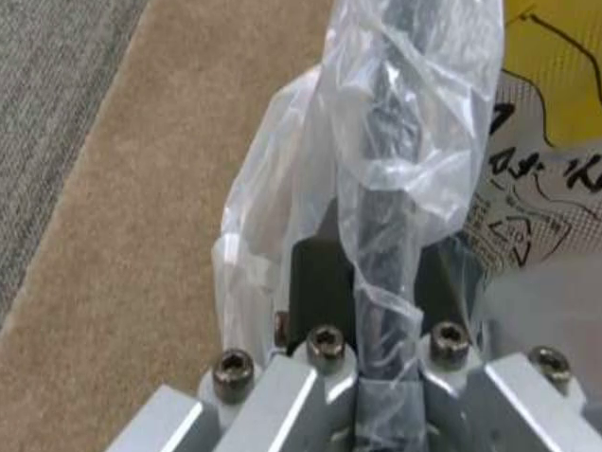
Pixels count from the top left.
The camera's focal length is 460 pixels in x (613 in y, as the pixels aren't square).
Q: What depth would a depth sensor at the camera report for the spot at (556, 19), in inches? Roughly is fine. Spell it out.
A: Seven inches
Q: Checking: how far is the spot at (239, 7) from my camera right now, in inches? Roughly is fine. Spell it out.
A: Twenty-one inches
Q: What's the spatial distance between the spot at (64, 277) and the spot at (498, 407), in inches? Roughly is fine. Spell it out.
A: Fifteen inches
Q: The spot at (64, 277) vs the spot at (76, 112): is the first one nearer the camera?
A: Yes
